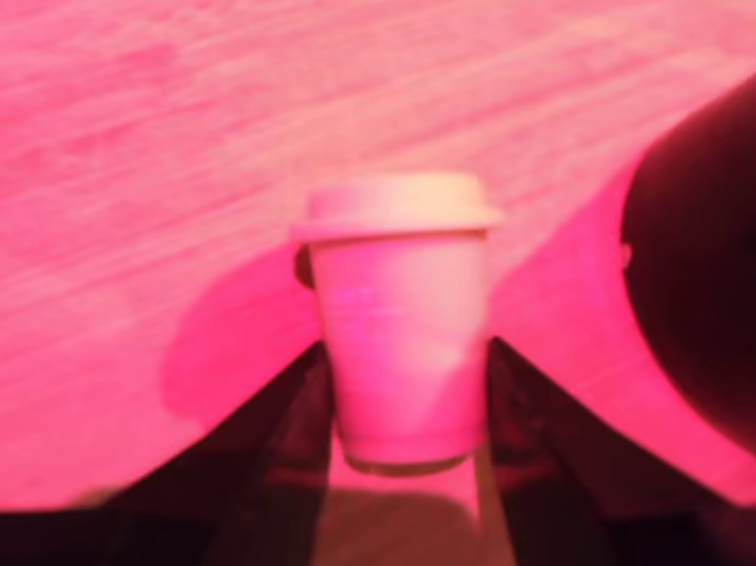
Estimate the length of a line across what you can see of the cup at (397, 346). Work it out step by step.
Actual span ≈ 4.5 cm
Opposite edges: (397, 175), (397, 463)
Span in pixels = 463 - 175 = 288 px
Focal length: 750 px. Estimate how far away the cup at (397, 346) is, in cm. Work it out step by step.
Depth = focal length * actual span / span in pixels = 750 * 4.5 / 288 = 11.7 cm
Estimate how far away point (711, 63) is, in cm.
18.0
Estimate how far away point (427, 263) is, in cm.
11.2
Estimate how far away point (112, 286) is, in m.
0.135
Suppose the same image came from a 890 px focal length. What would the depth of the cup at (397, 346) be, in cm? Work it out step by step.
Depth = focal length * actual span / span in pixels = 890 * 4.5 / 288 = 13.9 cm
